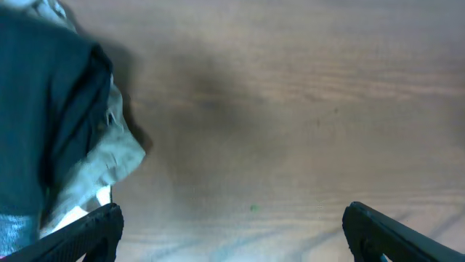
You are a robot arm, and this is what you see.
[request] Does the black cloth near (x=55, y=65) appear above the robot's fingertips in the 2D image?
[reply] Yes.
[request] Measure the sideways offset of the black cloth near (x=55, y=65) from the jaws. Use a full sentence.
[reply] To line the gripper up with the black cloth near (x=55, y=65), it needs to move 0.146 metres left.
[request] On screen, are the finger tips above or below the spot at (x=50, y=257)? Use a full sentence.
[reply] The finger tips appear above the spot at (x=50, y=257) in the image.
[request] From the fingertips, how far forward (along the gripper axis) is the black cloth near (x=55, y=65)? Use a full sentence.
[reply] Depth-wise, along the approach, the black cloth near (x=55, y=65) lies in front of the fingers by 0.124 metres.
